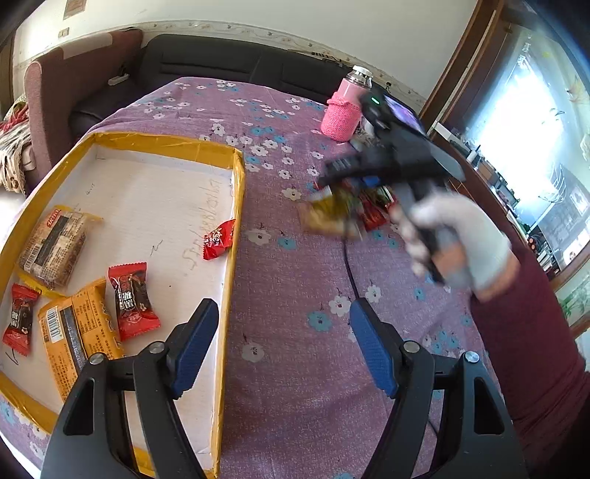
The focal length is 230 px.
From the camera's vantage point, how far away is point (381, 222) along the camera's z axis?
323 mm

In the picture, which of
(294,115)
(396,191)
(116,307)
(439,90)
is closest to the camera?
(116,307)

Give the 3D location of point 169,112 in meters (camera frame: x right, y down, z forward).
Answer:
(-0.215, -0.245, 0.338)

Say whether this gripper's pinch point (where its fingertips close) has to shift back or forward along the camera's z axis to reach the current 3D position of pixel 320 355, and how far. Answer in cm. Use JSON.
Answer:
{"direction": "forward", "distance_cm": 5.1}

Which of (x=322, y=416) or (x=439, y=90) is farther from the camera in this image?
(x=439, y=90)

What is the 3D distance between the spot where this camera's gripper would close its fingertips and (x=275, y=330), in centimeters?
6.8

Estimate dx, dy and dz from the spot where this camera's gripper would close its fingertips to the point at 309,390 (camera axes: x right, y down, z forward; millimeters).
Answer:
(21, 87, 27)

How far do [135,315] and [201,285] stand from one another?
0.211ft

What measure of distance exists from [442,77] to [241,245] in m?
1.865

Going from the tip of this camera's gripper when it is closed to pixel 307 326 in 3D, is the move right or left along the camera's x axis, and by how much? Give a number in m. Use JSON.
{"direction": "right", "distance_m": 0.022}

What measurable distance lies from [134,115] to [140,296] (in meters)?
0.350

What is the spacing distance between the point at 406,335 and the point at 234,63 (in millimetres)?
1550

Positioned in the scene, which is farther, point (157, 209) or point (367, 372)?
point (157, 209)

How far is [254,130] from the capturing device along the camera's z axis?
0.354 m

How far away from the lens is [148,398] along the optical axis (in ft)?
0.152

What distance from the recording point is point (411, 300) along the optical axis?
257 millimetres

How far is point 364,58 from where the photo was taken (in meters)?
1.194

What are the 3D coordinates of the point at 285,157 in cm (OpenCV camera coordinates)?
(0.2, -13.7, 35.0)

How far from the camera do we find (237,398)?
138 mm

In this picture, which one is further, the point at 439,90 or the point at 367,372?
the point at 439,90

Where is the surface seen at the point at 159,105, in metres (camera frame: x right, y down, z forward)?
(-0.259, -0.285, 0.359)

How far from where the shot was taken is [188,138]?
0.812ft

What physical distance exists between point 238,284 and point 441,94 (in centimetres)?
186.1

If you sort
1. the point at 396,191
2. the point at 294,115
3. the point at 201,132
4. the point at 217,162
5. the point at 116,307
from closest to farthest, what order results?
the point at 116,307 < the point at 396,191 < the point at 217,162 < the point at 201,132 < the point at 294,115

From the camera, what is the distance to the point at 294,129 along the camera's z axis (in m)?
0.448

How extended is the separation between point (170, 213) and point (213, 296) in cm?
10.3

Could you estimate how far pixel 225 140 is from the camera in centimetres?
33.1
